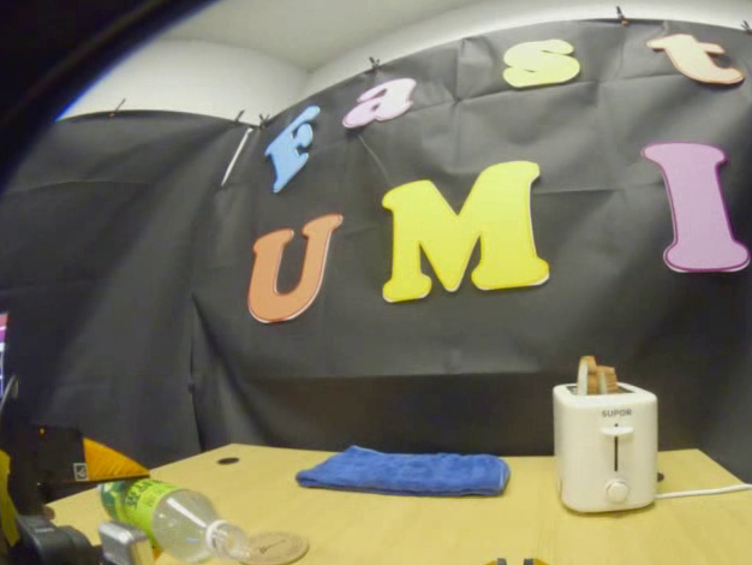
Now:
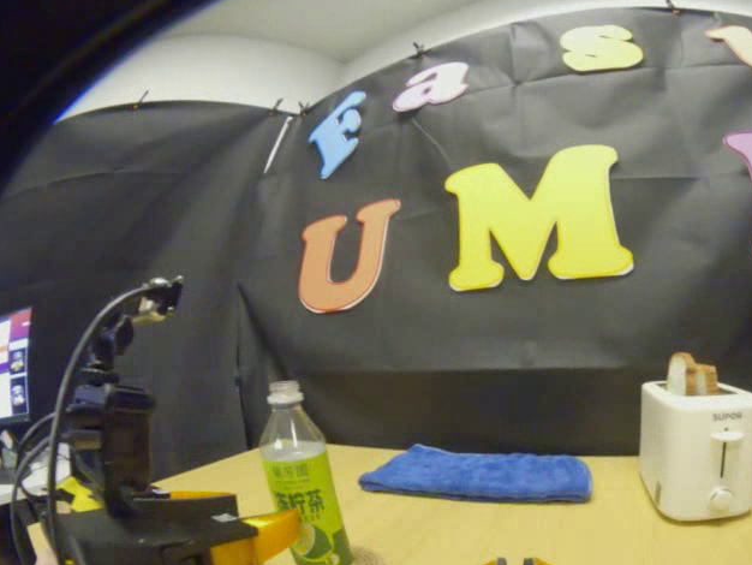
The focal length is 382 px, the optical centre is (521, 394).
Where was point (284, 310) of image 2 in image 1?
[233, 320]
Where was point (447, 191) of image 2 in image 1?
[384, 207]
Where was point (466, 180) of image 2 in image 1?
[401, 197]
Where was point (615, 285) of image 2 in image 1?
[533, 294]
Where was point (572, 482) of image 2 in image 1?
[486, 477]
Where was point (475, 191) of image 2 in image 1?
[408, 207]
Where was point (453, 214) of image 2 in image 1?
[388, 229]
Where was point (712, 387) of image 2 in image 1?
[612, 387]
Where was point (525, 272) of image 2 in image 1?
[450, 283]
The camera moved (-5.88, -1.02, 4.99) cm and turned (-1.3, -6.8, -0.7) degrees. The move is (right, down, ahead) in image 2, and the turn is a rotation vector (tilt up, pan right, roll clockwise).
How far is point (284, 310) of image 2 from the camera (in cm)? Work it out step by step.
Match in image 1: (233, 320)
Lens distortion: too large to triangulate
Depth ≈ 85.6 cm
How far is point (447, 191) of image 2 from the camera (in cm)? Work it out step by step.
Match in image 1: (384, 207)
Lens distortion: too large to triangulate
Depth ≈ 71.1 cm
